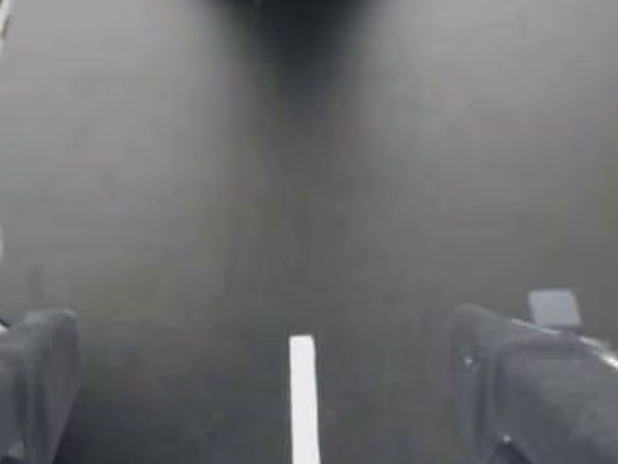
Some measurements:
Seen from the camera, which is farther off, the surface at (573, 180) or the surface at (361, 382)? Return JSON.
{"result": "surface at (573, 180)"}
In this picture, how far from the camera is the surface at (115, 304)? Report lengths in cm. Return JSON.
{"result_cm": 46.4}
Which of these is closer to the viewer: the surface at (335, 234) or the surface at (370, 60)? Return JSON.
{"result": "surface at (335, 234)"}
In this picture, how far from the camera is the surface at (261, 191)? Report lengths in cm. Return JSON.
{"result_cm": 50.9}
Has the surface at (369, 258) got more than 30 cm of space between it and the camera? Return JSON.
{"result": true}
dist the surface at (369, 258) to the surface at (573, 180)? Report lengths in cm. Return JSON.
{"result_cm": 10.2}
